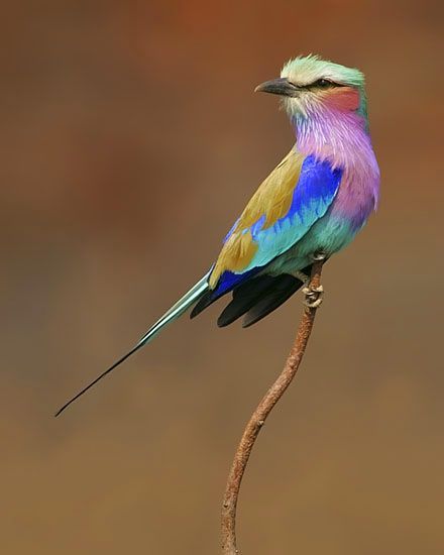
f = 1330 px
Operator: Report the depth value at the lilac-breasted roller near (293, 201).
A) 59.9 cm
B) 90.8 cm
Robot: B)
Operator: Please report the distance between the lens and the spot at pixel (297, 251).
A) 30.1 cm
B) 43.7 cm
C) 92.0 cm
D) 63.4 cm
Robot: C)
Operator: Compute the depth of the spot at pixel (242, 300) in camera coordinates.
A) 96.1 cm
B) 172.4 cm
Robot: A)
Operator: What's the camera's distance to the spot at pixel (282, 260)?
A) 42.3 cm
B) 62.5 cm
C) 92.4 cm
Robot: C)
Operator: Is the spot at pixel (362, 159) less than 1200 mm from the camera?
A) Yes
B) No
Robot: A)
